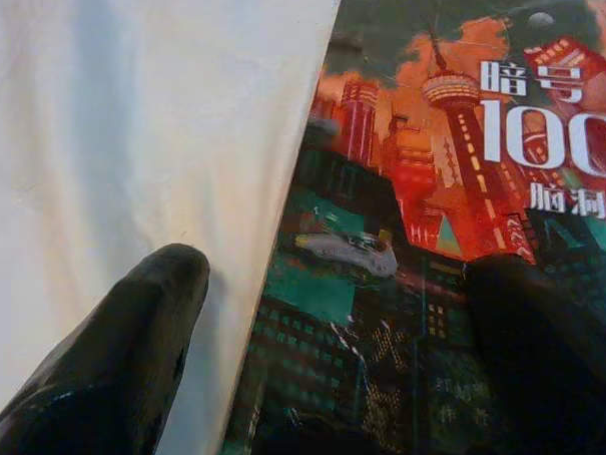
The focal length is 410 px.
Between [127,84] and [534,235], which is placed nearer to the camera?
[534,235]

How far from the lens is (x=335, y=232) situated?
0.360ft

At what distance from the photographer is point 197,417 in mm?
90

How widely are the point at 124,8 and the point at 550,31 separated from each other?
0.598 feet

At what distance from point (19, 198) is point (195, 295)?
0.286 feet

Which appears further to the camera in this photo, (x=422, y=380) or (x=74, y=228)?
(x=74, y=228)

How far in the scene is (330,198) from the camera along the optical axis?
0.116 meters

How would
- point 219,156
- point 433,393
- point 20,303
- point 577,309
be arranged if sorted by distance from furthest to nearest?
point 219,156 → point 20,303 → point 433,393 → point 577,309

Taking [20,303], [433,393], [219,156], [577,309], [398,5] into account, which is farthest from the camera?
[398,5]

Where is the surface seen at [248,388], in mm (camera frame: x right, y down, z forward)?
(-12, 36, 91)

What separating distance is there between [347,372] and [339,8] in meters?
0.148

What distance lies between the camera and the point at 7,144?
149 millimetres

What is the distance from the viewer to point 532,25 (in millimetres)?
150

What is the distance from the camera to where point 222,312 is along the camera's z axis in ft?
0.339

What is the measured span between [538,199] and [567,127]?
32 millimetres

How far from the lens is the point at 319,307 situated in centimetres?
10.0

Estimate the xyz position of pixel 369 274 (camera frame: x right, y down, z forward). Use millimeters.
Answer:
(17, 12, 104)

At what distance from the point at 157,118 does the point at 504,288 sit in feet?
0.417

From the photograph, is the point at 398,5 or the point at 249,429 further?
the point at 398,5

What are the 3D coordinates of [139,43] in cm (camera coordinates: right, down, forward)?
(-7.1, -8.0, 17.8)

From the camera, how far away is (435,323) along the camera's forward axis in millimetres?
98

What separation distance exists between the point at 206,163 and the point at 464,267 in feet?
0.278

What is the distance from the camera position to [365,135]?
0.129 meters
